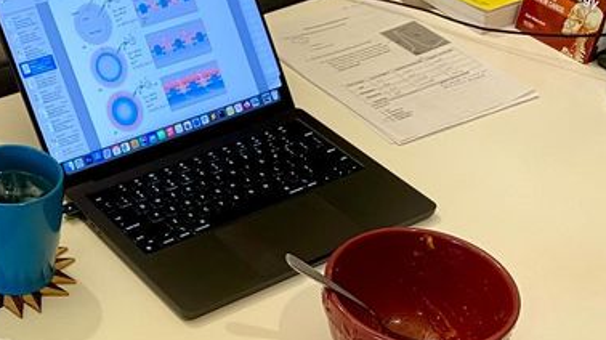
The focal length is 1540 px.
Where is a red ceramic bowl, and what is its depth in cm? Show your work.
Location: (420, 307)
Edges: (323, 295), (517, 319)
Size in the image = sqrt((517 - 323)^2 + (319 - 295)^2) = 195 px
Physical size: about 15.6 cm
Depth = focal length * physical size / size in the image = 1540 * 15.6 / 195 = 123.2 cm
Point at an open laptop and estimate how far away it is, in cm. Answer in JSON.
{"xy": [186, 121], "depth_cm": 136.2}
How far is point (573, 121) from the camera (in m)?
1.478
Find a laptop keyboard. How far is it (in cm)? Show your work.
Location: (222, 183)
Edges: (106, 215), (337, 148)
Size in the image = sqrt((337 - 106)^2 + (215 - 148)^2) = 241 px
Physical size: about 20.9 cm
Depth = focal length * physical size / size in the image = 1540 * 20.9 / 241 = 133.6 cm
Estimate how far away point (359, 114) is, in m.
1.463
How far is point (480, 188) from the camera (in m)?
1.386
